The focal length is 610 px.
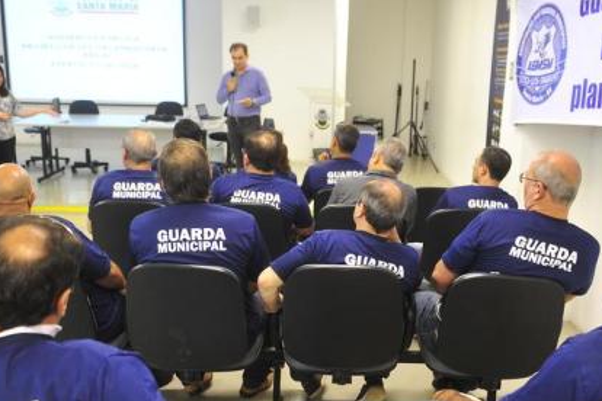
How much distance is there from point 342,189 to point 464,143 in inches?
186

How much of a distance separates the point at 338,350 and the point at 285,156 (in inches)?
66.9

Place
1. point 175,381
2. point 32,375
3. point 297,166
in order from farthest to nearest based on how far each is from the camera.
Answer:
point 297,166, point 175,381, point 32,375

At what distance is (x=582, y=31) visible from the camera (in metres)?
3.06

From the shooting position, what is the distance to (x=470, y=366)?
2111mm

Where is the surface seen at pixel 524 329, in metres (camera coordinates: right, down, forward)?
(0.77, 0.44, 2.03)

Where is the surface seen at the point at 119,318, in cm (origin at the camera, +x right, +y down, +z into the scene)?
(-71, 47, 244)

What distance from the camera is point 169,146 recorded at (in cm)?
246

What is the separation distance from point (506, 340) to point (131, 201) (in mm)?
1869

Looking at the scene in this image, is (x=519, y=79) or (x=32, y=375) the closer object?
(x=32, y=375)

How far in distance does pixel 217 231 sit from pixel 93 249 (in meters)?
0.43

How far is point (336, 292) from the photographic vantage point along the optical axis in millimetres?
2027

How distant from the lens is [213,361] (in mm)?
2199

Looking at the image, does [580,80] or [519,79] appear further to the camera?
[519,79]

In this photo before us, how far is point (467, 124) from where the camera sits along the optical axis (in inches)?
294

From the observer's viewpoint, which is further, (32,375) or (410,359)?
(410,359)

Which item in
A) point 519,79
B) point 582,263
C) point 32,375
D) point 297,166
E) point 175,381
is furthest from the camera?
point 297,166

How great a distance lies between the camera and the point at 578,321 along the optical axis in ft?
11.7

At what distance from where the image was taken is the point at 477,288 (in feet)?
6.52

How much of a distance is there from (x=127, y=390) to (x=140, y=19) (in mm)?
9708

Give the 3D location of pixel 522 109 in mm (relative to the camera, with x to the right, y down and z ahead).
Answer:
(1393, -571, 3741)

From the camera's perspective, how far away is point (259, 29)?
9.34m

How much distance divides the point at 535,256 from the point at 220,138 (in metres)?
6.48
